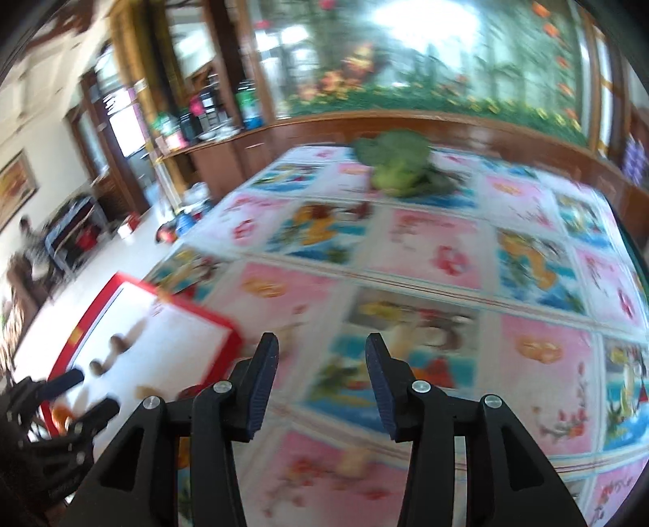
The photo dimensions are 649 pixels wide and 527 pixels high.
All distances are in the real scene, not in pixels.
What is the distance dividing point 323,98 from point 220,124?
26.63 inches

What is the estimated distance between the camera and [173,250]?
34.7cm

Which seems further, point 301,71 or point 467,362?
point 301,71

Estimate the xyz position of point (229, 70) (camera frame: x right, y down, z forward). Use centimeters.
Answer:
(-54.8, -121.1, 104.1)

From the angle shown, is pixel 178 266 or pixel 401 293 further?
pixel 178 266

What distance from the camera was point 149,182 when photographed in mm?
3289

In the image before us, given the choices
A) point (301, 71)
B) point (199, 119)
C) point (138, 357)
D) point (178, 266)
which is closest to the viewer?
point (138, 357)

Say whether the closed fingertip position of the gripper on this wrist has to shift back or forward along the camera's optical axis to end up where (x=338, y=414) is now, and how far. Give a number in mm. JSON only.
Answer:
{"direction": "forward", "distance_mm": 33}

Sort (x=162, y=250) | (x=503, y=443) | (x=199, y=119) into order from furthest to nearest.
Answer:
(x=162, y=250)
(x=199, y=119)
(x=503, y=443)

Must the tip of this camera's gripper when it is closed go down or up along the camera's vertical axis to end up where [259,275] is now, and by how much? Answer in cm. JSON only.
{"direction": "up", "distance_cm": 3.5}

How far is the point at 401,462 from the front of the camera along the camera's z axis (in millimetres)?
127

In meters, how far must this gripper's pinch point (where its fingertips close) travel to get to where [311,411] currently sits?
0.077

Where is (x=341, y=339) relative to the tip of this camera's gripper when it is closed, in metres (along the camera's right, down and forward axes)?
(0.016, 0.019, 0.079)

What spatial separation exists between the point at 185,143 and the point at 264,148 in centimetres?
60.5

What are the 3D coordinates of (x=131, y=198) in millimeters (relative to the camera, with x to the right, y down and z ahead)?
(-2674, -1068, 2643)

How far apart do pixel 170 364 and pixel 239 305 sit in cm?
10.0

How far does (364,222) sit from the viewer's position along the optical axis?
32.0 cm

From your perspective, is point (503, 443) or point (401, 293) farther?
point (401, 293)

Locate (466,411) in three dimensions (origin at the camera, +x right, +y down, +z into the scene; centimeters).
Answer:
(4.6, 4.4, 6.1)

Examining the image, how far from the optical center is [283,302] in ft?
0.820

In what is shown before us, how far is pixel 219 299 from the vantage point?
0.270 m

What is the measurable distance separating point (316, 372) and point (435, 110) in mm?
1213

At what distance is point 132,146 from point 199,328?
16.522ft

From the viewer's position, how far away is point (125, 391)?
18.3 centimetres

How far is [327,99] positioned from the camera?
3.459 ft

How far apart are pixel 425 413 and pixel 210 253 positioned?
0.339 meters

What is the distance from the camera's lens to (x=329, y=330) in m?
0.216
